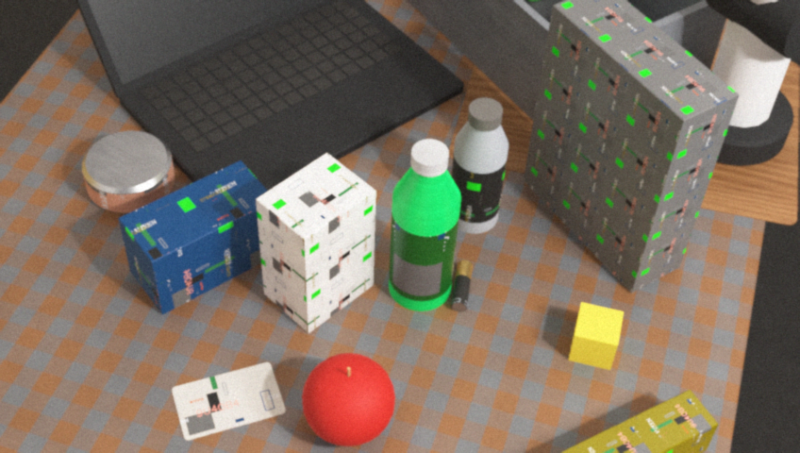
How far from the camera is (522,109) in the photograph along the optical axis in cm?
121.4

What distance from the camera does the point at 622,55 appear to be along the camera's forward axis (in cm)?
94.0

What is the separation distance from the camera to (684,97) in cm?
90.9

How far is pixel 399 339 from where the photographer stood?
1016 millimetres

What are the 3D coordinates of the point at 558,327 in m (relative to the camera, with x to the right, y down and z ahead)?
(0.143, 0.091, 1.030)

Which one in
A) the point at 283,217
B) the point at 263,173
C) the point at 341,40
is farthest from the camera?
the point at 341,40

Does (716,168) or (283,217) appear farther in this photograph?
(716,168)

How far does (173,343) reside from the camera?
1.004 meters

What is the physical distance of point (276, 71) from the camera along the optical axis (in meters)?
1.225

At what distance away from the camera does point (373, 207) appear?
970mm

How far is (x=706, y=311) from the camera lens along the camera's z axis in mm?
1047

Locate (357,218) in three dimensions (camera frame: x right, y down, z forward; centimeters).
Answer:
(-3.6, -0.7, 96.1)

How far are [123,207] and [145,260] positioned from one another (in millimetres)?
124

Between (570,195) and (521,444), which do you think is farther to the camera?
(570,195)

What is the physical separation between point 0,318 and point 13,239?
9.2 cm

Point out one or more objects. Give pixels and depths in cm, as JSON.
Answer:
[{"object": "bottle", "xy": [424, 229], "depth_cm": 95.2}]

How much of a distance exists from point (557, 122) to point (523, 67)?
0.485 feet

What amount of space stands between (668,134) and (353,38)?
459mm
